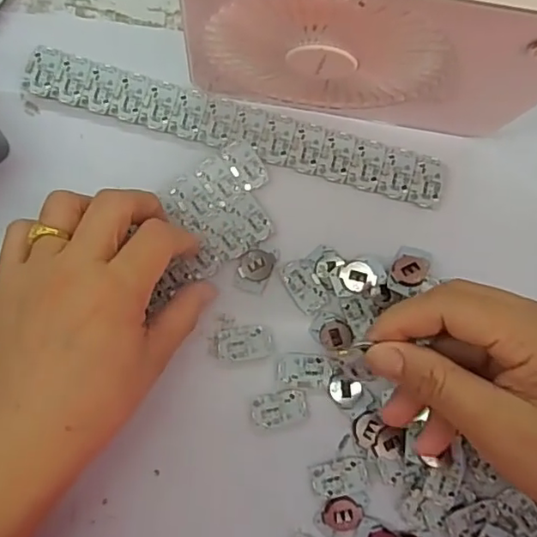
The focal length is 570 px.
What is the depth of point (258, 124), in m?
0.334
